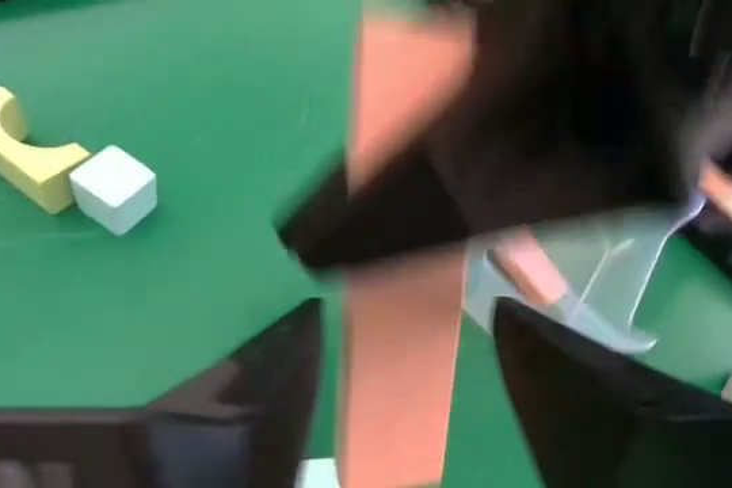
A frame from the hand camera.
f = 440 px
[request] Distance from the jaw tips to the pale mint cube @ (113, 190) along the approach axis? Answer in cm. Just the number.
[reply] 11.8
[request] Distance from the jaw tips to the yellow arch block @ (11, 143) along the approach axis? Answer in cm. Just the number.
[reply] 11.8
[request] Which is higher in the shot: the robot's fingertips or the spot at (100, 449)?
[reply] the robot's fingertips
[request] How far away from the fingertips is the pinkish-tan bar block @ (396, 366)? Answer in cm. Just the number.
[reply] 1.4
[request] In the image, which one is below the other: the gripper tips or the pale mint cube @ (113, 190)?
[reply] the gripper tips
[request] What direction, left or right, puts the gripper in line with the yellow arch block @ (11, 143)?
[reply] left
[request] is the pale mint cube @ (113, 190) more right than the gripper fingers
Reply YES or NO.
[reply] NO
